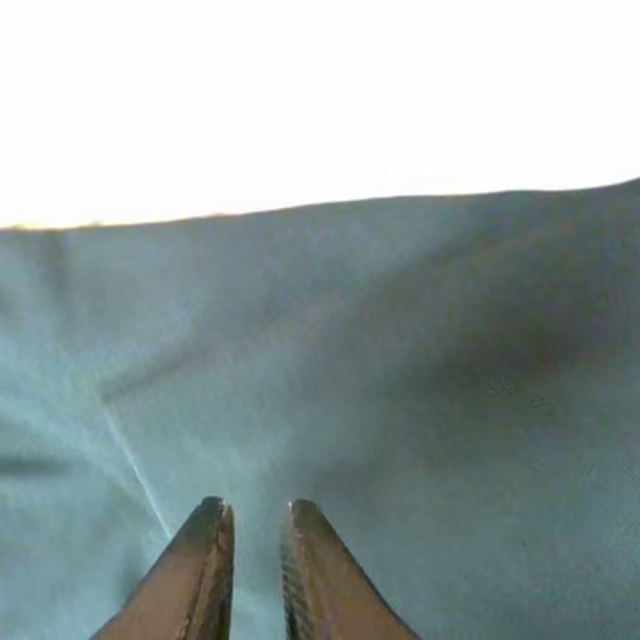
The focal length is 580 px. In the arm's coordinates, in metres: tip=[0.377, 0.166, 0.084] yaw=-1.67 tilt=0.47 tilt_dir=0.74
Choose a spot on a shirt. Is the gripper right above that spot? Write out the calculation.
Shirt: pixel (402, 320)
Where the gripper would land: (350, 407)
Offset right in the picture ≈ 0.014 m
Offset up in the picture ≈ 0.025 m
Picture right, in the arm's axes = (cos(yaw), sin(yaw)) = (cos(-1.67), sin(-1.67)) = (-0.099, -0.995)
Picture up, in the arm's axes = (-sin(yaw), cos(yaw)) = (0.995, -0.099)
Move = offset right × picture right + offset up × picture up = 0.014 × (-0.099, -0.995) + 0.025 × (0.995, -0.099) = (0.023, -0.016) m
Target = tip + move = (0.377, 0.166) + (0.023, -0.016) = (0.400, 0.150) m
Distance to move = √(0.023² + (-0.016)²) = 0.028 m
Lined up (within 0.02 m)? 0.028 ≥ 0.02, so no
